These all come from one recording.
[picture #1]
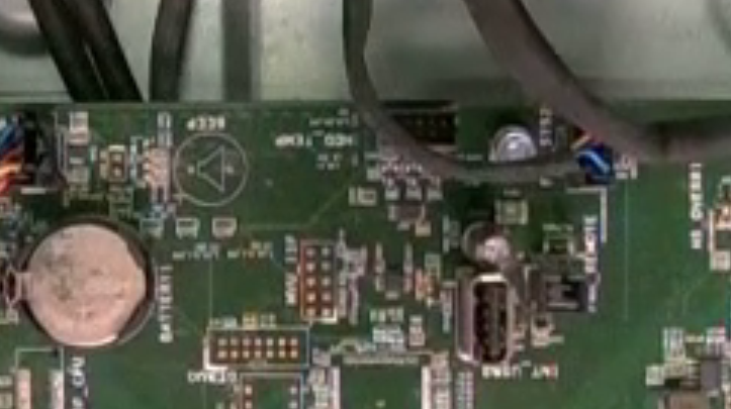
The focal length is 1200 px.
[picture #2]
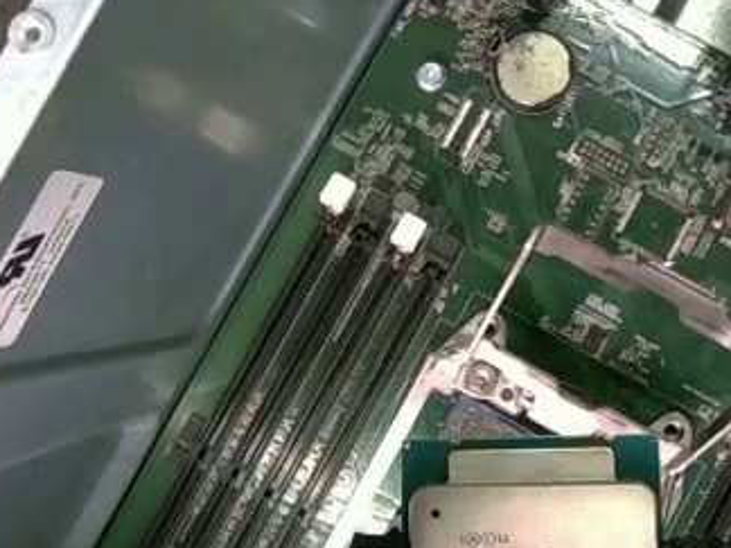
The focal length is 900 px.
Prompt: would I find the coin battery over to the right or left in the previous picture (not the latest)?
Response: left

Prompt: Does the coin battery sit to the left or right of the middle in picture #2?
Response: right

